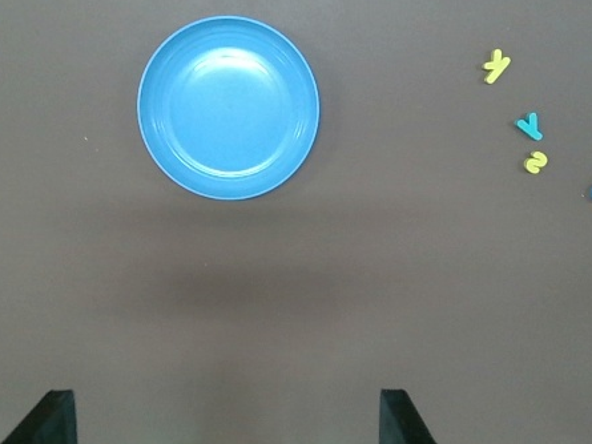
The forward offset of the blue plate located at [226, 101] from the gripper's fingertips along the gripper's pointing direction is 42.3 cm.
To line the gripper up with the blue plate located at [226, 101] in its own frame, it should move 3.0 cm left and 14.2 cm up.
